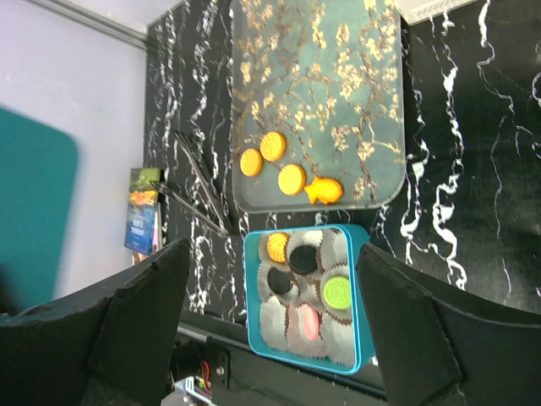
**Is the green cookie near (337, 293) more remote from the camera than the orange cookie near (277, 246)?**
No.

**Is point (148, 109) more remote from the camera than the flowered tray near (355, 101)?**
Yes.

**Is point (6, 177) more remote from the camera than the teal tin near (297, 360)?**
Yes.

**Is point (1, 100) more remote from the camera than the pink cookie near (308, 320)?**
Yes.

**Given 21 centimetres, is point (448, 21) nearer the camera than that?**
No.

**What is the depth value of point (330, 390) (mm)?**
Its depth is about 475 millimetres.

